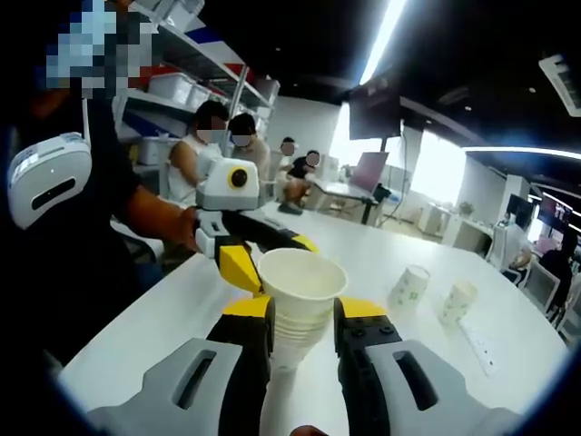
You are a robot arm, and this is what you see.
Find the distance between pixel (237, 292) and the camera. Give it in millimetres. 276mm or so.
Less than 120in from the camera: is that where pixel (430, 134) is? no
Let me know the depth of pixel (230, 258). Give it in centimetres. I'd say 14.3cm.
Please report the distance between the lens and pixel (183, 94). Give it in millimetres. 1158mm.
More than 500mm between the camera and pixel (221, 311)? no
